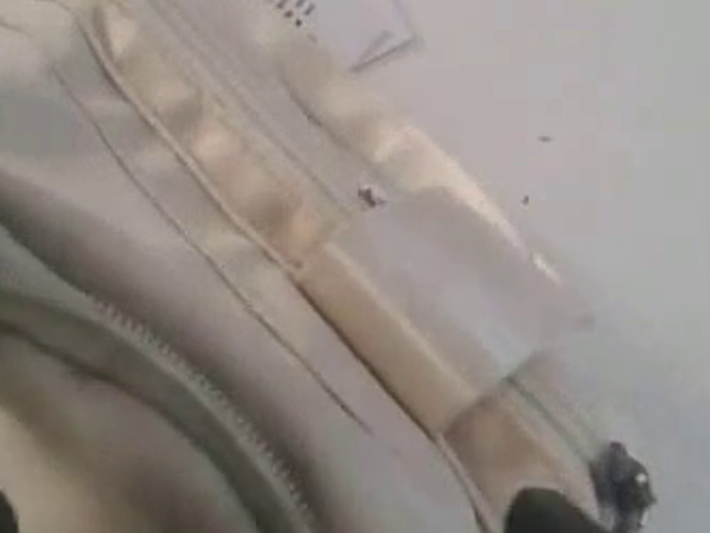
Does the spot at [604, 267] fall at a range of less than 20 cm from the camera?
No.
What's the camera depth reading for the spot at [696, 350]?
32.7 cm.
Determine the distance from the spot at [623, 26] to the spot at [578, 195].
5.9 cm.
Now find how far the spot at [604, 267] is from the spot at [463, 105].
6.6 cm.
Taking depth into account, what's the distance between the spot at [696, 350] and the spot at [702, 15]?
10.9 cm.
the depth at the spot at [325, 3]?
34.1 cm.
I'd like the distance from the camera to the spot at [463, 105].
33.7 cm.
